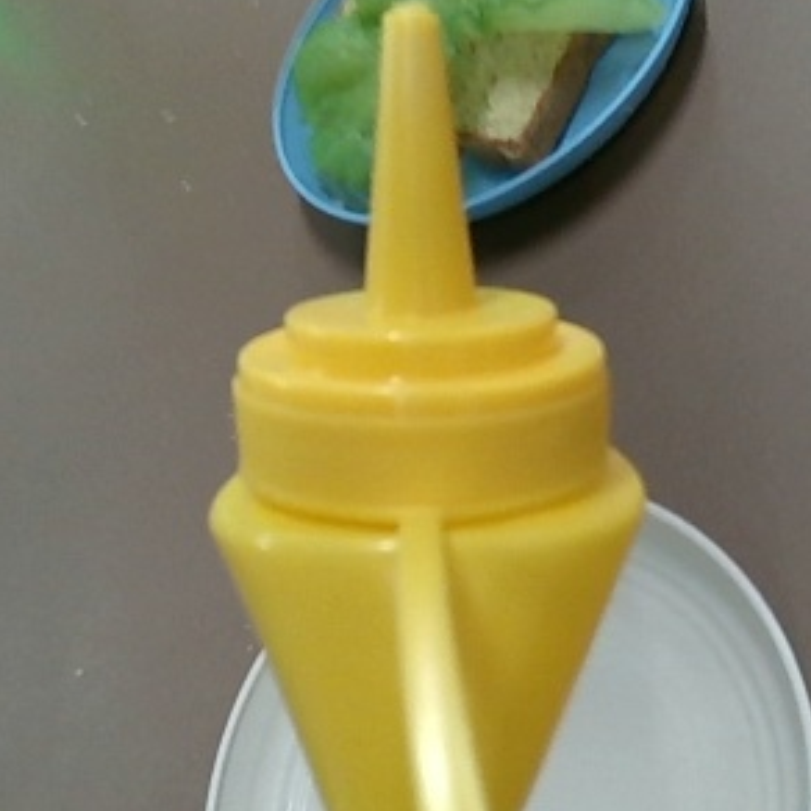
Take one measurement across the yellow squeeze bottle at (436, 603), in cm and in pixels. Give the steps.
Real size: about 4.0 cm
Opposite edges: (267, 652), (625, 549)
Size in the image = sqrt((625 - 267)^2 + (652 - 549)^2) = 373 px
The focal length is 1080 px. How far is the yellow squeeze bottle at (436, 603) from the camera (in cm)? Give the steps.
Distance = focal length * real size / size in the image = 1080 * 4.0 / 373 = 11.6 cm
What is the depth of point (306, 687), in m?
0.11
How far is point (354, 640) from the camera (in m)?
0.11
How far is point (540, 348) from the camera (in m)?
0.11
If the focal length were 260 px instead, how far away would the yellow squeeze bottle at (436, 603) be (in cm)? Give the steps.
Distance = focal length * real size / size in the image = 260 * 4.0 / 373 = 2.8 cm
